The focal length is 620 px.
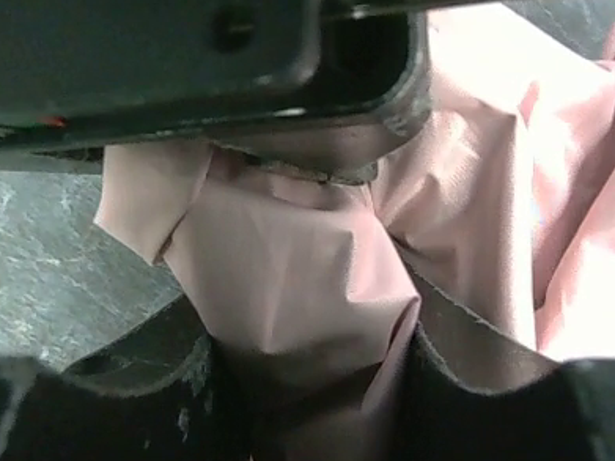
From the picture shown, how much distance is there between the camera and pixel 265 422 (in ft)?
0.344

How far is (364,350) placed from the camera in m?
0.096

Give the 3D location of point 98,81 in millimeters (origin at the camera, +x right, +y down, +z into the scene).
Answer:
(-14, -10, 41)

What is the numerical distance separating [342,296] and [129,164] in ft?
0.116

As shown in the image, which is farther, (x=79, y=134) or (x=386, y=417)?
(x=386, y=417)

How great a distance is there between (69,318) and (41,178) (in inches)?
1.24

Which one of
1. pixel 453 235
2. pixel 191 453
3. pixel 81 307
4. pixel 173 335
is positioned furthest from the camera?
pixel 81 307

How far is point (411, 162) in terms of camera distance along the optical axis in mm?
120

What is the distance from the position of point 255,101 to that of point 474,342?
51 mm

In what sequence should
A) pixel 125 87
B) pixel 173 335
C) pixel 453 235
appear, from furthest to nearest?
1. pixel 453 235
2. pixel 173 335
3. pixel 125 87

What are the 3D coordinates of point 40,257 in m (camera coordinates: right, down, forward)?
(-0.058, 0.006, 0.136)

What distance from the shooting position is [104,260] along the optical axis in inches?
5.59

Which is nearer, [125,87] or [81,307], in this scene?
[125,87]

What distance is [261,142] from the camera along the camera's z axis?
0.212ft

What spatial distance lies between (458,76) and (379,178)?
0.082 feet

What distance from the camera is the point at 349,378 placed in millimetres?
99

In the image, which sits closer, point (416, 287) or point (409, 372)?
point (409, 372)

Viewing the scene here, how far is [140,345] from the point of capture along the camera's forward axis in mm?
86

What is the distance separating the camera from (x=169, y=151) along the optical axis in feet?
0.266

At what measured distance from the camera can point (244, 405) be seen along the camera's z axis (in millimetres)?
98

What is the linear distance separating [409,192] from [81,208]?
2.86 inches

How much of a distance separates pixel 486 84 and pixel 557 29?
0.108 metres

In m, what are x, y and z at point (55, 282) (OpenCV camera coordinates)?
(-0.055, 0.011, 0.138)
